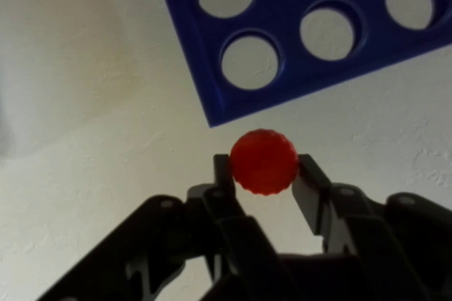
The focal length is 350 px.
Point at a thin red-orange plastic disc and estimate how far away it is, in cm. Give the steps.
Position in the image: (264, 159)
Edges: (230, 163), (297, 160)
Span in pixels = sqrt((297 - 230)**2 + (163 - 160)**2) = 67 px
True span ~ 3.0 cm
Depth = focal length * true span / span in pixels = 350 * 3.0 / 67 = 15.7 cm
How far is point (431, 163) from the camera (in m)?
0.33
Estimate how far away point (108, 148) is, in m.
0.35
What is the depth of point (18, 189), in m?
0.36
